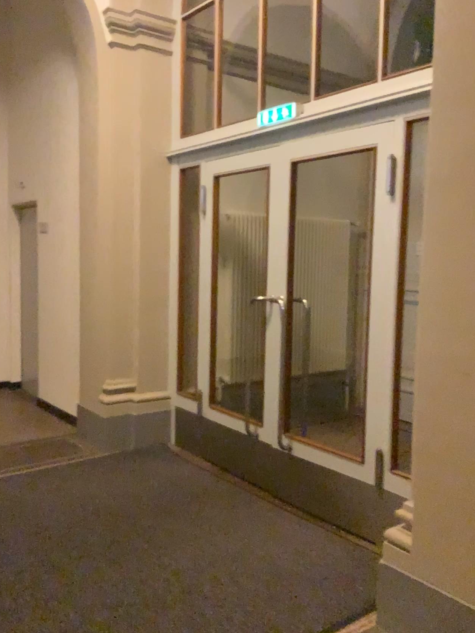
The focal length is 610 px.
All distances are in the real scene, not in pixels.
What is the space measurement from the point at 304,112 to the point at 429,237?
5.05 ft

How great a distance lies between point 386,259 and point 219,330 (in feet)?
5.51

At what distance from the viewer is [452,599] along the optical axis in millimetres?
2192

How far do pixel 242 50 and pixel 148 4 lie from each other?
103cm

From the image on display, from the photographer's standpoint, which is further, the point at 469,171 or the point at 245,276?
the point at 245,276

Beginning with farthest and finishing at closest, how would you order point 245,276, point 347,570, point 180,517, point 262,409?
point 245,276, point 262,409, point 180,517, point 347,570

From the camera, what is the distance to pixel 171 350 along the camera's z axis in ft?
15.7

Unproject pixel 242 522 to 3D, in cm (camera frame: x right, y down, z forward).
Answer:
(3, 116, 343)

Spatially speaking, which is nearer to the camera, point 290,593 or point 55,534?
point 290,593

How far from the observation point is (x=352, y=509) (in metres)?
3.30

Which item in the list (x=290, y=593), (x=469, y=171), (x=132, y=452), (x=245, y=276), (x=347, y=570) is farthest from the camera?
(x=132, y=452)

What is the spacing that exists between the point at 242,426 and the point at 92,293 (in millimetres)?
1615

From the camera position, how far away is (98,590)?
2.69 metres

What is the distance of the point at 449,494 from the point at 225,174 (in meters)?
2.73

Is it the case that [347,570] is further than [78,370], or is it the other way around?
[78,370]

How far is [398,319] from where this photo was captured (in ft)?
10.4

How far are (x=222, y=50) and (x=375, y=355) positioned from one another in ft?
7.98

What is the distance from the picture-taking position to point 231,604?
2.60 m

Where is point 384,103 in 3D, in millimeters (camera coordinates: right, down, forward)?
(745, -1080, 3062)

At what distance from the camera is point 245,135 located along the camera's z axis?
3899 mm

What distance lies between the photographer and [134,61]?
177 inches

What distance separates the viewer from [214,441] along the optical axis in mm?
4397

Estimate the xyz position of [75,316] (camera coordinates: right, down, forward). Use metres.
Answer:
(-1.28, 0.00, 4.83)
